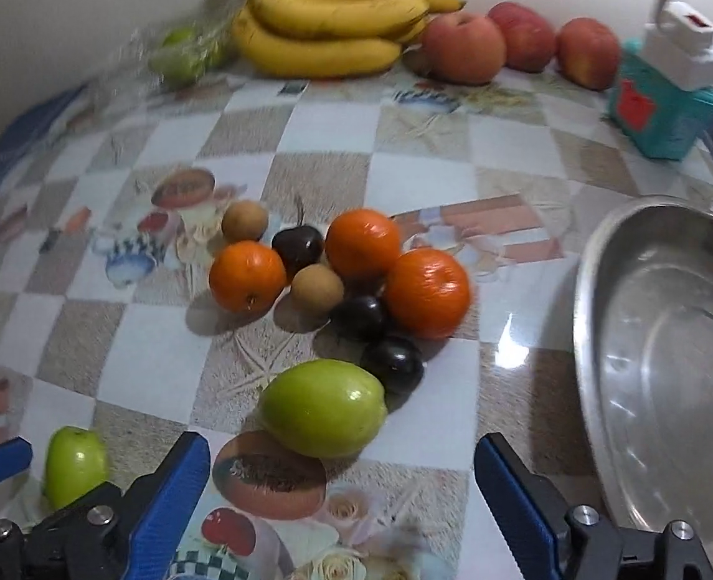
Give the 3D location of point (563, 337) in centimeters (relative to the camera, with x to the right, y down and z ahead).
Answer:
(10.6, 2.2, 17.4)

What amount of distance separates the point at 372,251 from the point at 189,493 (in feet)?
0.411

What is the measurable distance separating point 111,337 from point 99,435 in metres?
0.059

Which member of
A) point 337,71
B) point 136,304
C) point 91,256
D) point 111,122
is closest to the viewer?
point 136,304

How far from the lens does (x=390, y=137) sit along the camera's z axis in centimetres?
25.2

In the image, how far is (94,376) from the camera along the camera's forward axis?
0.181m

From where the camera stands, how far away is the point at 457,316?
0.160 metres

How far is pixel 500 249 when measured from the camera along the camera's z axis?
7.95 inches

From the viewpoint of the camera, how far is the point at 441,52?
0.877ft

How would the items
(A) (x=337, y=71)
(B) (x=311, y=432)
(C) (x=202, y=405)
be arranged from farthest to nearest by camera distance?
(A) (x=337, y=71), (C) (x=202, y=405), (B) (x=311, y=432)

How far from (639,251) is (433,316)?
0.147m

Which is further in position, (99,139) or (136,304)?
(99,139)

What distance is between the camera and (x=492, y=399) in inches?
6.39

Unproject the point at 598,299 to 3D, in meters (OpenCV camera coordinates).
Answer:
(0.119, 0.001, 0.162)

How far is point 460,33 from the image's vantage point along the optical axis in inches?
9.91

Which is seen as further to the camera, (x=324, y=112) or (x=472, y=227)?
(x=324, y=112)

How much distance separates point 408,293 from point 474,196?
10.0 centimetres

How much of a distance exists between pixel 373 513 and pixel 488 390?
0.075 m

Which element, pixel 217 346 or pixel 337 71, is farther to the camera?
pixel 337 71

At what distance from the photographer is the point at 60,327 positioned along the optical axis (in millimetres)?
201

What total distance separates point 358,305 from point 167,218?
0.518 feet

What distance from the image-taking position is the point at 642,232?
0.592ft

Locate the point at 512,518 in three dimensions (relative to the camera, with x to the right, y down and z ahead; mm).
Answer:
(40, 56, 77)
